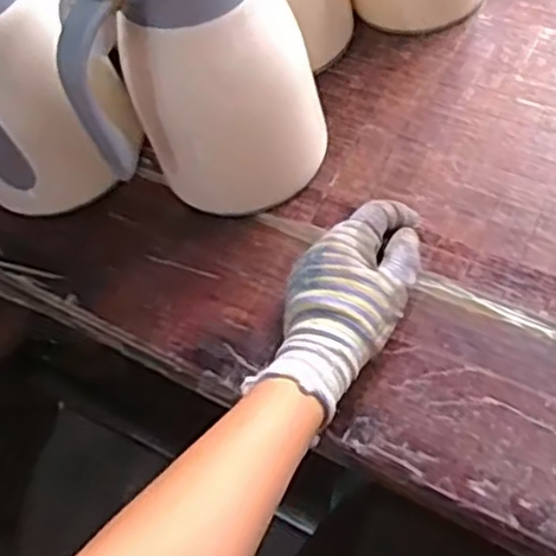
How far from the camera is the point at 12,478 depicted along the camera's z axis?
130.7cm

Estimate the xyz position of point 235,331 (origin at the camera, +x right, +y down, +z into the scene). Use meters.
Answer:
(-0.029, 0.035, 0.571)

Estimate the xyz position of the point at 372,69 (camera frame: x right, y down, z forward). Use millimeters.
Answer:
(85, -186, 666)

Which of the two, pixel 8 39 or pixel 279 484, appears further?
pixel 8 39

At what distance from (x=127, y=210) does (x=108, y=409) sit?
0.76 metres

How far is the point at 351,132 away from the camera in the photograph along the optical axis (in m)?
0.64

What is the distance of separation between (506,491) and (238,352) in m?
0.20

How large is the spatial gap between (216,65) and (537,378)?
29.6cm

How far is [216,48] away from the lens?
499mm

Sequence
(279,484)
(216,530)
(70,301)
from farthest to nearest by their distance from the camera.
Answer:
(70,301), (279,484), (216,530)

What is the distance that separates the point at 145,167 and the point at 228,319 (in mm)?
155

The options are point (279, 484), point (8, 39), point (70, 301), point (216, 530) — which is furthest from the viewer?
point (70, 301)

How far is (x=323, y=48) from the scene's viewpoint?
2.136ft

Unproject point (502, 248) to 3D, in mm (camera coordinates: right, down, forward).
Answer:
(165, -22, 564)

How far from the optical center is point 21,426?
4.238 ft

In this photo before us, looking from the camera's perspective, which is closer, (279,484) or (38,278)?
(279,484)

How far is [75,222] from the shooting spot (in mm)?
654

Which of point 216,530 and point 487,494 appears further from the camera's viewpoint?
point 487,494

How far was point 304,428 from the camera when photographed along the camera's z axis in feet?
1.54

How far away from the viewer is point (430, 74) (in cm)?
65.5

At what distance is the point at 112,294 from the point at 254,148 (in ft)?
0.51

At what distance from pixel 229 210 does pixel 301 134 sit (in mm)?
83

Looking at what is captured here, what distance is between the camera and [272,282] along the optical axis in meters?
0.58
